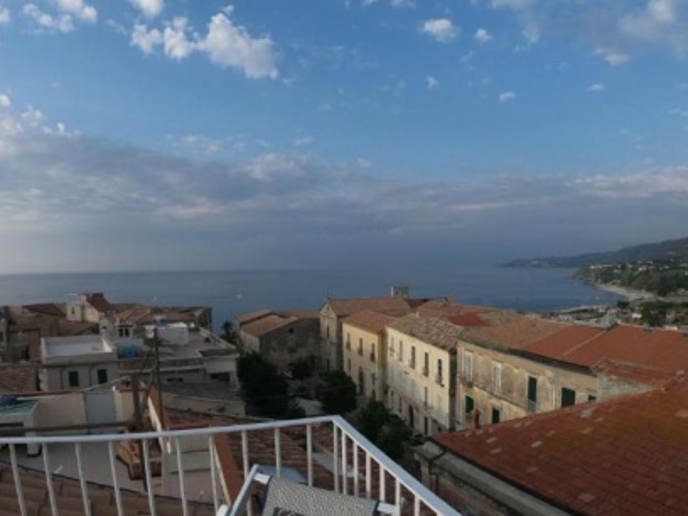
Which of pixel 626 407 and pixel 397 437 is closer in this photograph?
pixel 626 407

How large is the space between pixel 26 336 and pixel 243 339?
13576 mm

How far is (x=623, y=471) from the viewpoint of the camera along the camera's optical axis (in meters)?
6.74

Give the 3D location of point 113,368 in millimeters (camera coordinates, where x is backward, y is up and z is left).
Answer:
(-20307, -3711, 7599)

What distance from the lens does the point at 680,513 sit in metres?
5.77

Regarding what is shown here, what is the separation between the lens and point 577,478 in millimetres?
6755

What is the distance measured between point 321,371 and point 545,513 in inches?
1380

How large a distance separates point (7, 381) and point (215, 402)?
516cm

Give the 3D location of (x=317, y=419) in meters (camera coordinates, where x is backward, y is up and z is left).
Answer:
(-3.06, -0.84, 0.13)

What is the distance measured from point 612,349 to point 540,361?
222cm

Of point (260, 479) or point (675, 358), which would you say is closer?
point (260, 479)

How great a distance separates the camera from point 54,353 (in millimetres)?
22266

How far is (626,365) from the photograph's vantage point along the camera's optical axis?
14.8 meters

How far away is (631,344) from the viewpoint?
17.2 meters

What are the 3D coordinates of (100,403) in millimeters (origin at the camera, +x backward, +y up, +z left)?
(-8716, -2099, 3455)

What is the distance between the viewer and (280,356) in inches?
1593

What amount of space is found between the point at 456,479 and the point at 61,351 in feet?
61.5

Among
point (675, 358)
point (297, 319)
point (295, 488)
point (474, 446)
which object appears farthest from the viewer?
point (297, 319)

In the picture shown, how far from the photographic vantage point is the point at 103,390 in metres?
9.66

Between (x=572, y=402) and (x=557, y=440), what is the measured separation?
1021cm

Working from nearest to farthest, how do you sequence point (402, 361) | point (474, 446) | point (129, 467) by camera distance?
point (129, 467)
point (474, 446)
point (402, 361)

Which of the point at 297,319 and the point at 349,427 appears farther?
the point at 297,319

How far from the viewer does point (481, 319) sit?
26321 mm
